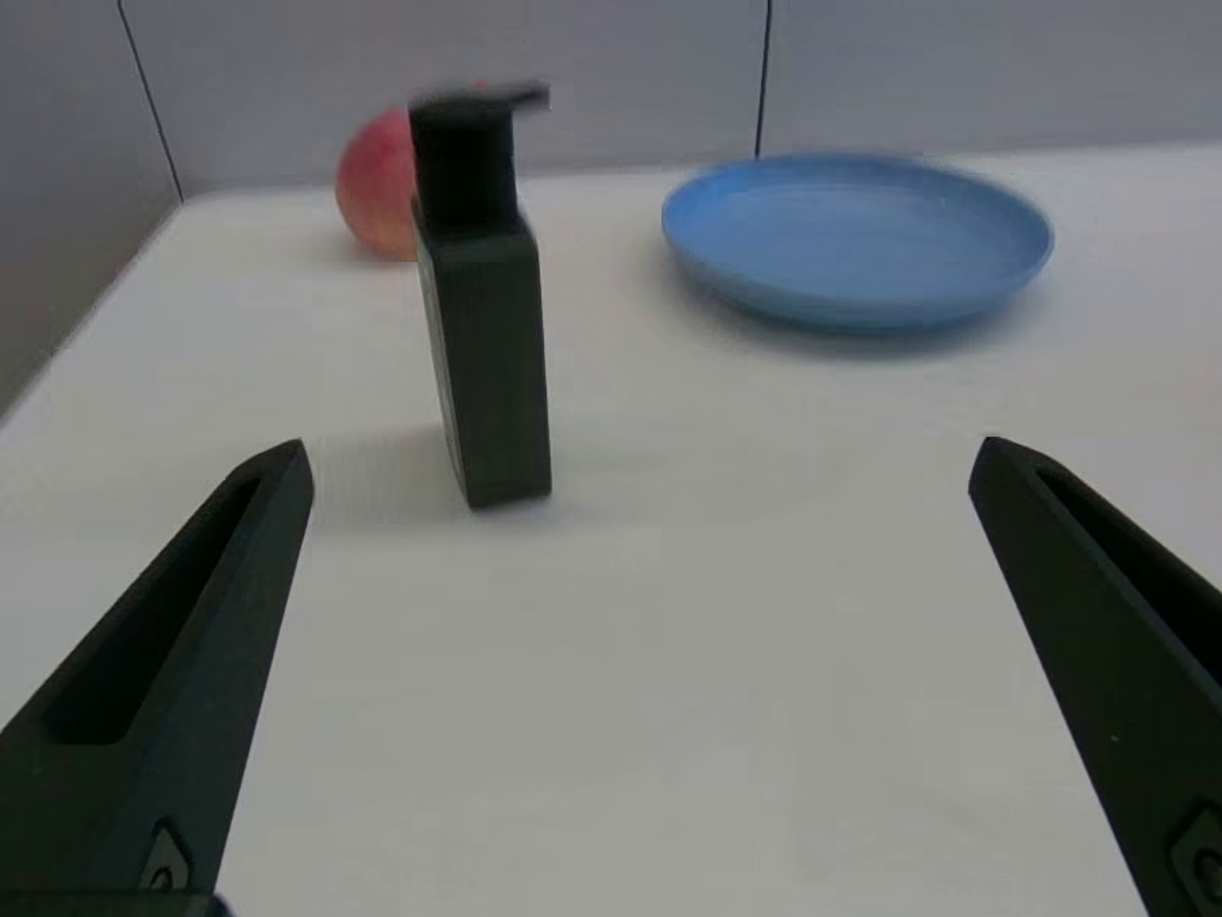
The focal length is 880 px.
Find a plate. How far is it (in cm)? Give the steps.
Pixel: (855, 243)
Edges: (666, 234), (1049, 253)
Apparent size = sqrt((1049 - 666)^2 + (253 - 234)^2) = 383 px
True size: about 19.4 cm
Distance = focal length * true size / apparent size = 880 * 19.4 / 383 = 44.6 cm
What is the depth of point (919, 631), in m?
0.276
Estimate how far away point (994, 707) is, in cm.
25.3
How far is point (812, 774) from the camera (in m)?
0.238
